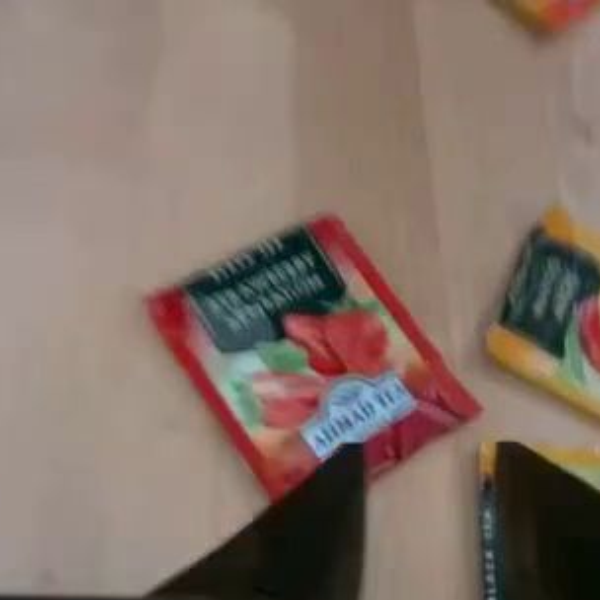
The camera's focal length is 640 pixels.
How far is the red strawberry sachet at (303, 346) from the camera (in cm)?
18.5
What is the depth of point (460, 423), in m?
0.182
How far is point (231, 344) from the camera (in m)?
0.175
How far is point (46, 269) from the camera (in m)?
0.173
